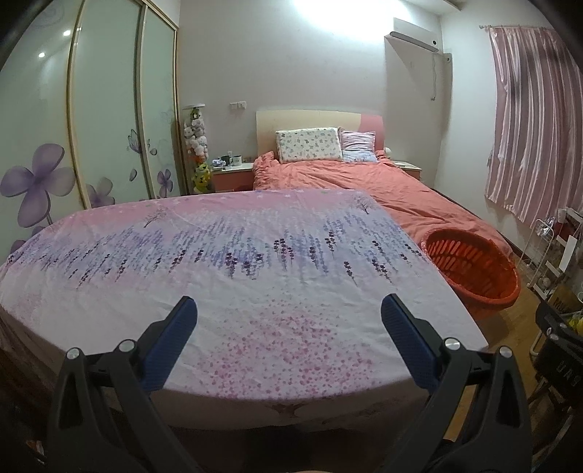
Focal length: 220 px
Out of pixel 238,356 and pixel 323,155, which is closer in? Answer in a sentence.
Answer:
That's pixel 238,356.
Estimate the camera's range to pixel 205,134. Tell me briefly.
Answer:
About 2.19 meters from the camera.
When you look at this photo, can you tell me which of the two, pixel 140,166 or pixel 226,71, is positioned farther away from the camera that took it? Answer in a sentence.
Answer:
I think pixel 226,71.
Measured from the camera, is pixel 127,138 farther than pixel 429,134?
Answer:
no
Estimate the real-world distance between pixel 127,138 and pixel 205,134. Answer in a sentence.
Answer:
It's about 1.13 meters.
